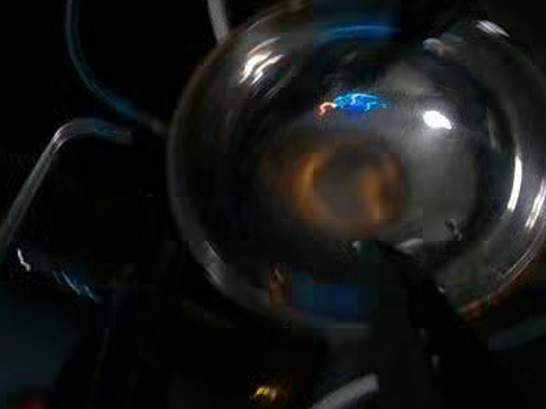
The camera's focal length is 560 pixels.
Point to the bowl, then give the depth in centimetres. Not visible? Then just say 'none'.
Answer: (377,162), 23.4 centimeters
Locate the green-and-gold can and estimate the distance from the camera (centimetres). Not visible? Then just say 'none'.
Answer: none
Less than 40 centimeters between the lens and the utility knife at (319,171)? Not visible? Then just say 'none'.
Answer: none
